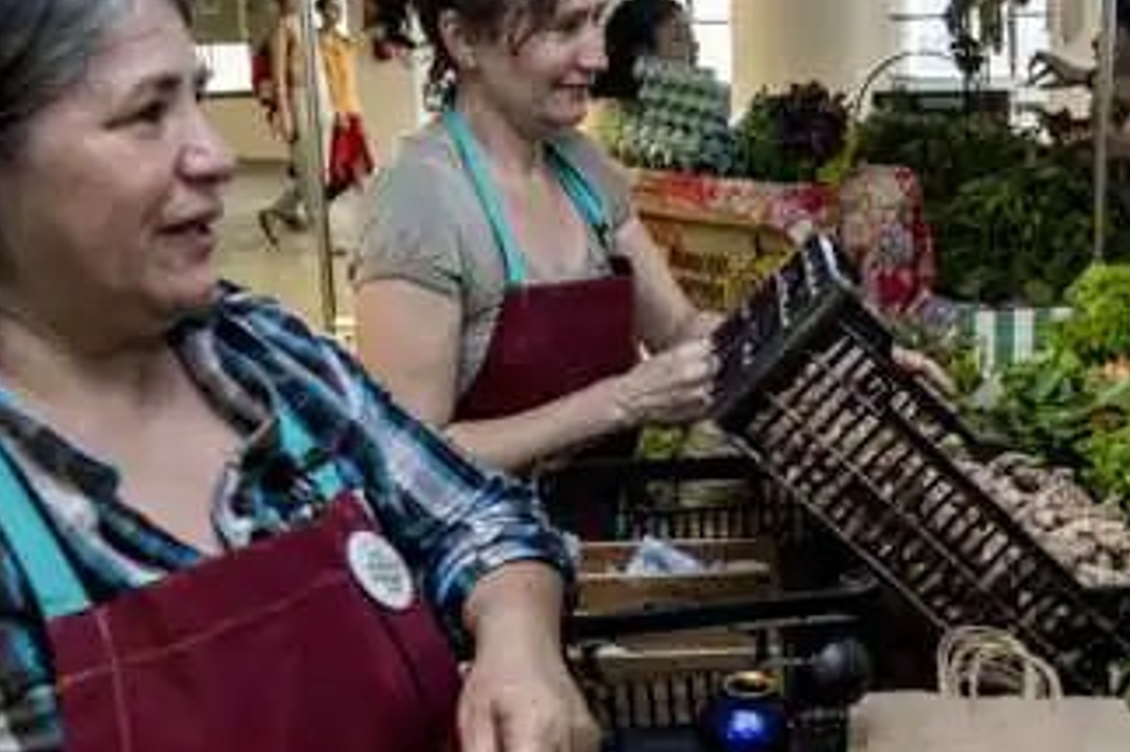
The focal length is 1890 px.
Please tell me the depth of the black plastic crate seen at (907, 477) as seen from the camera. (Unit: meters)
roughly 1.78m

